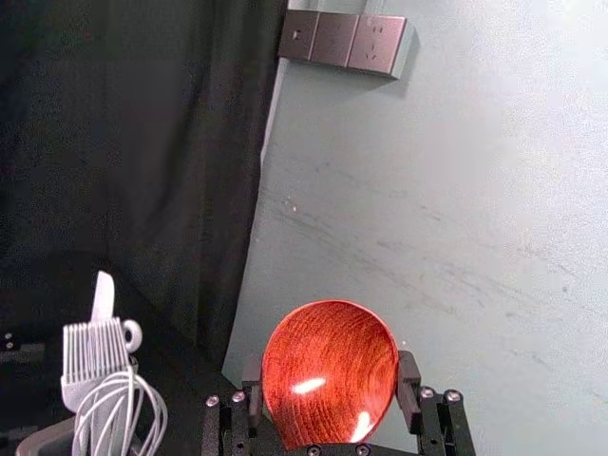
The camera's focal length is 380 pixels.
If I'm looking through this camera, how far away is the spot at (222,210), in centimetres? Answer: about 85.3 centimetres
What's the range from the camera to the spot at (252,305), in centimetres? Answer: about 92.7 centimetres
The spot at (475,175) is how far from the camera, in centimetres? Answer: about 57.4 centimetres
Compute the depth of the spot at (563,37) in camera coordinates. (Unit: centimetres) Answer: about 48.7 centimetres
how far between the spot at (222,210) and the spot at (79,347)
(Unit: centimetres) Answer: about 66.0 centimetres
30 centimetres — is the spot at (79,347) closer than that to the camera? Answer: yes
